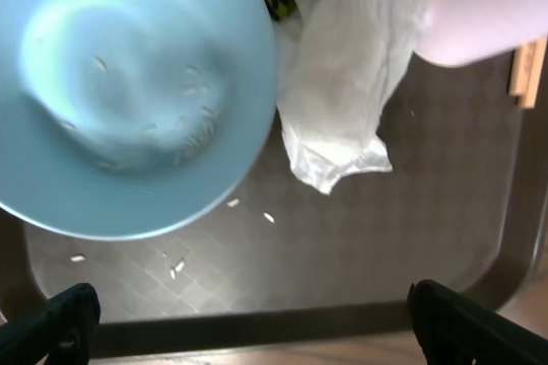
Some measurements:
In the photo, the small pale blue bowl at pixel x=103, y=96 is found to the left of the gripper.
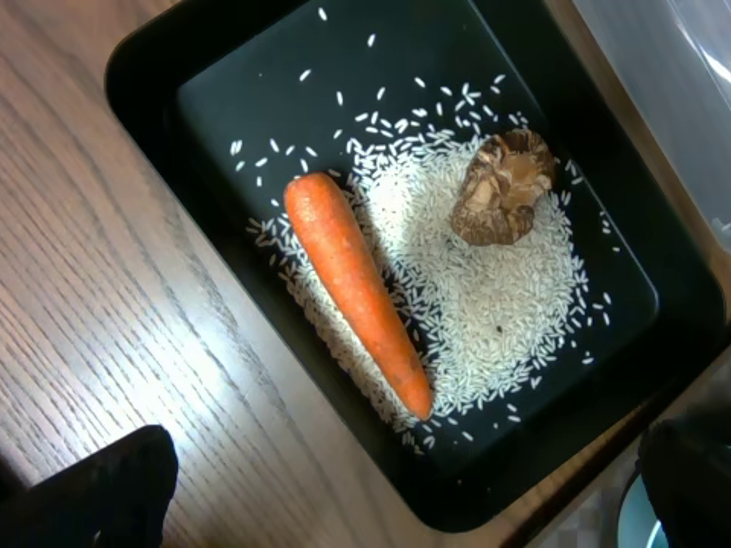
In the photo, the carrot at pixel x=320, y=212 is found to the left of the gripper.
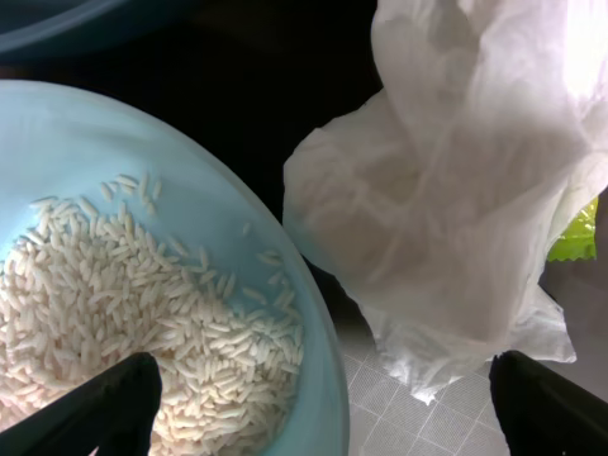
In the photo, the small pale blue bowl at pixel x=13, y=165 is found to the left of the gripper.
